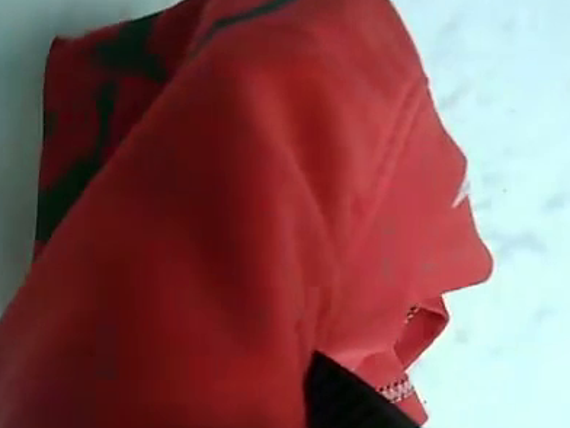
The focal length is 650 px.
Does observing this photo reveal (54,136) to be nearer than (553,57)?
Yes

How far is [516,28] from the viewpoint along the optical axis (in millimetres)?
230

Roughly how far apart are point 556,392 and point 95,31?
19.9 cm

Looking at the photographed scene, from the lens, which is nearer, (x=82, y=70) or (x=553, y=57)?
(x=82, y=70)

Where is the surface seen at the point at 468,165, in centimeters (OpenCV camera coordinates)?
(6.3, -1.7, 22.7)

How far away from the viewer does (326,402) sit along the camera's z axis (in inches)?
4.40

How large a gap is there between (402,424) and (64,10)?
15.8 centimetres

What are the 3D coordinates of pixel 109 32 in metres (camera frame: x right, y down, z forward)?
(-0.050, -0.051, 0.193)

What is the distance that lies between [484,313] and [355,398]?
0.132m

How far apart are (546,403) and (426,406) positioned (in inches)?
1.86

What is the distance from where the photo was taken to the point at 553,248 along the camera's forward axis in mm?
234

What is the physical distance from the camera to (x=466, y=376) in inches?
8.99

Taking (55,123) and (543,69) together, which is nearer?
(55,123)

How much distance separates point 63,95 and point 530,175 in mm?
156

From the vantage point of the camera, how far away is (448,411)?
0.746ft

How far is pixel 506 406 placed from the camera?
23.2cm

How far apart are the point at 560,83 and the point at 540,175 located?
0.107 feet

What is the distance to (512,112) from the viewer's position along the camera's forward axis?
230mm

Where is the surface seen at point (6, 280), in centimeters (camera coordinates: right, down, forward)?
(-8.3, 2.0, 19.7)

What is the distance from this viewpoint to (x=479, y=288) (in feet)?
0.751

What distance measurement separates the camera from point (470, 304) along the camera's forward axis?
22.8 centimetres
